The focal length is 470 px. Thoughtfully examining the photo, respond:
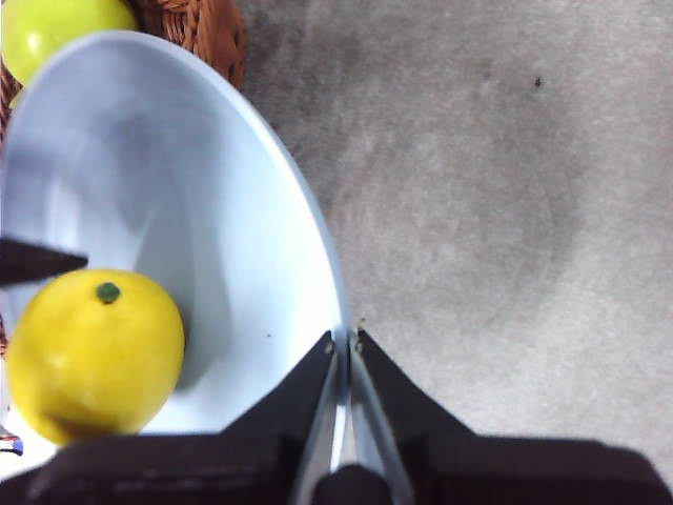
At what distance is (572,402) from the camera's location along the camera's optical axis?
22.0cm

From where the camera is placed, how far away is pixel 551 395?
0.224m

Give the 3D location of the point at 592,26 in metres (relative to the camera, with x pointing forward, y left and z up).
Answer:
(0.208, -0.108, 0.098)

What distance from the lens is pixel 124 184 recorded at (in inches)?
7.49

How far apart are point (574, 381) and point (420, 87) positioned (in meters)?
0.161

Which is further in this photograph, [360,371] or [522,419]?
[522,419]

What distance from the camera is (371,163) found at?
0.261 m

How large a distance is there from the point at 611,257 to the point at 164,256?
19.1 centimetres

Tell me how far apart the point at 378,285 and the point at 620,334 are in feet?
0.384

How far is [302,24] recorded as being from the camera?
0.908 ft

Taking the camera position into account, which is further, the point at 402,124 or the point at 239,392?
the point at 402,124

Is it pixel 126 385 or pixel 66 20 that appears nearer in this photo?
pixel 126 385

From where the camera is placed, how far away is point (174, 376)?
188mm

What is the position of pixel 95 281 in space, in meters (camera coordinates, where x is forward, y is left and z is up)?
(0.176, 0.092, -0.011)

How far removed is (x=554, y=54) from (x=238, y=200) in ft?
0.523

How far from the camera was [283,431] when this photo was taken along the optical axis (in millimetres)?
79

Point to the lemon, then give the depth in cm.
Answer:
[93, 352], 16.3 cm

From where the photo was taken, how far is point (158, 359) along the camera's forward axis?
0.178 metres
